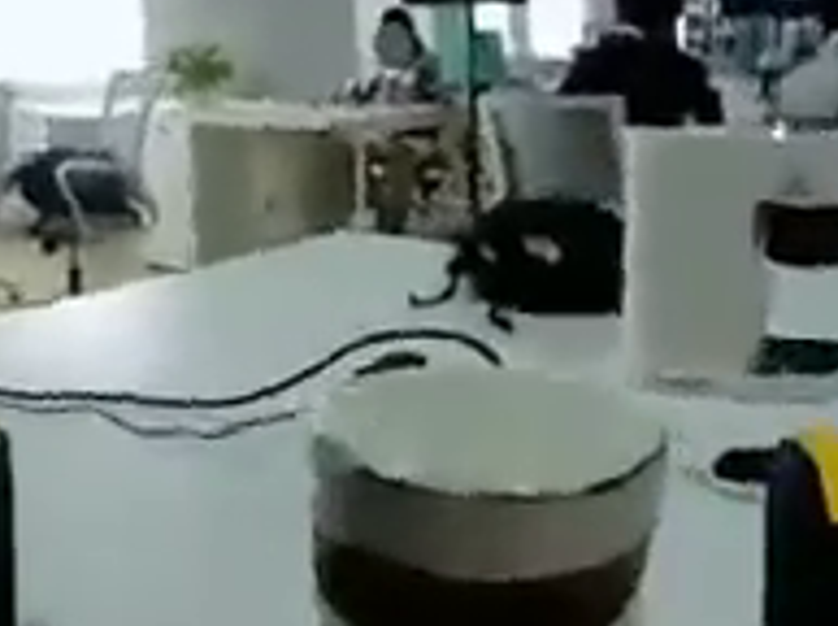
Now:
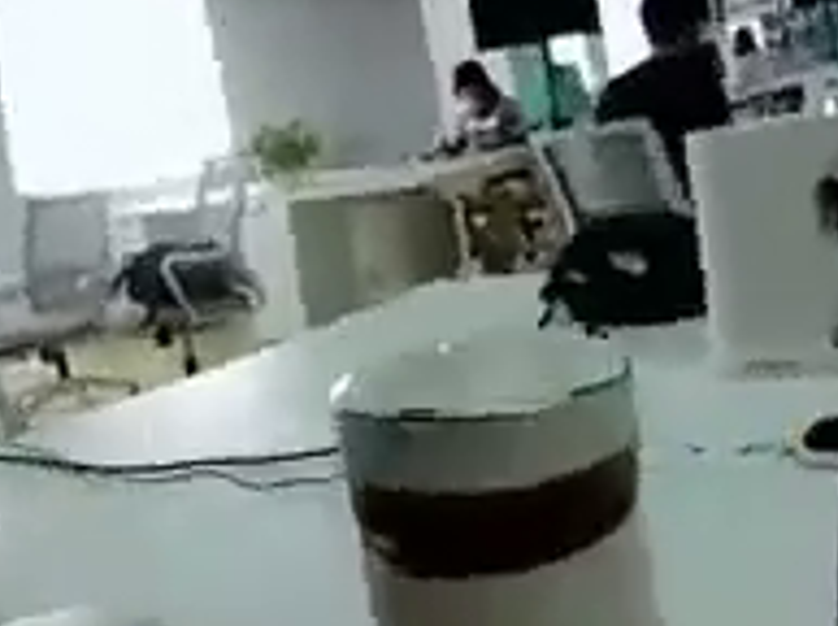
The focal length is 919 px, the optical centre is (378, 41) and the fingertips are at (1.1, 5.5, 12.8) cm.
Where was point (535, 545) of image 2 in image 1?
out of view
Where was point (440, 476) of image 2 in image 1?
[421, 550]
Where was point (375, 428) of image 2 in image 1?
[354, 483]
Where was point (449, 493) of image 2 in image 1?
[430, 572]
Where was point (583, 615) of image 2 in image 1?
out of view
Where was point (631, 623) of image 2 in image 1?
out of view
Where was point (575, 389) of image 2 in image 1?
[589, 483]
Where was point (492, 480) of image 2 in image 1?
[481, 568]
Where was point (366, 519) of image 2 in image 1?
[328, 576]
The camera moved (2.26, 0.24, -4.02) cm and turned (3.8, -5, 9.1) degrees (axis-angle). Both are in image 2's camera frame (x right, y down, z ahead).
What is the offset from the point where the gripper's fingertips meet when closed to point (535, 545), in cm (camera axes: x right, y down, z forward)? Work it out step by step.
In image 1: out of view, so can't triangulate
Depth by eye ≈ 14.9 cm
Right of the camera ≈ 2.9 cm
Down from the camera ≈ 9.3 cm
Offset = (right, down, depth) - fingertips = (2.9, 9.3, 14.9) - (1.1, 5.5, 12.8) = (1.8, 3.8, 2.1) cm
Would the fingertips close on that exact spot? no
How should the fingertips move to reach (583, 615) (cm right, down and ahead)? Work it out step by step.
In image 1: out of view, so can't triangulate
Depth by eye ≈ 15.1 cm
Right of the camera ≈ 4.0 cm
Down from the camera ≈ 11.2 cm
Offset = (right, down, depth) - fingertips = (4.0, 11.2, 15.1) - (1.1, 5.5, 12.8) = (2.9, 5.7, 2.3) cm
Would the fingertips close on that exact spot? no
